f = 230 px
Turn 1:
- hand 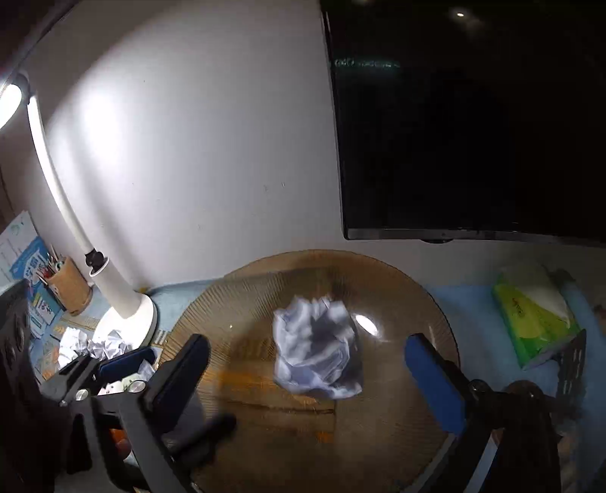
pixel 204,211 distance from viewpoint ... 27.1 cm
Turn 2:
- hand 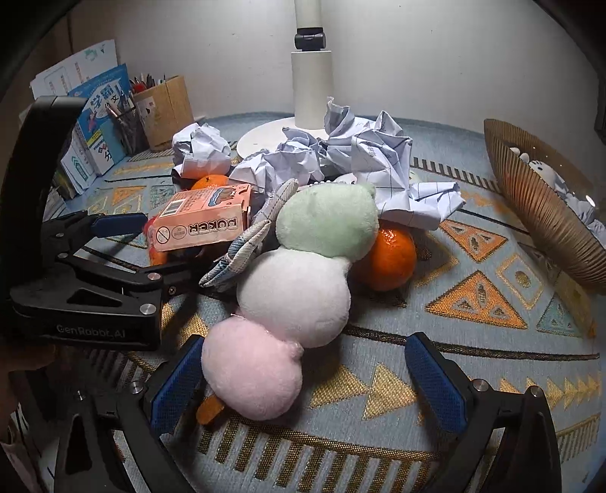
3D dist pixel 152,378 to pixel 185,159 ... 15.7 cm
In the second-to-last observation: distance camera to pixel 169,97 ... 17.5 cm
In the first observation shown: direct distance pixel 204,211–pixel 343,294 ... 20.2 cm
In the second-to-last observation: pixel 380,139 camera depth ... 10.1 cm
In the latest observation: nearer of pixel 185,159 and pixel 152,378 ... pixel 152,378
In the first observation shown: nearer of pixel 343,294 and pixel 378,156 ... pixel 378,156
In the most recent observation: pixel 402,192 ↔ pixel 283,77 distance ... 30.2 cm
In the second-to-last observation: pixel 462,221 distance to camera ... 11.7 cm
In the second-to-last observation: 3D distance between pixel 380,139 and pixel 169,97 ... 23.8 cm
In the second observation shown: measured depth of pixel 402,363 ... 10.8 cm
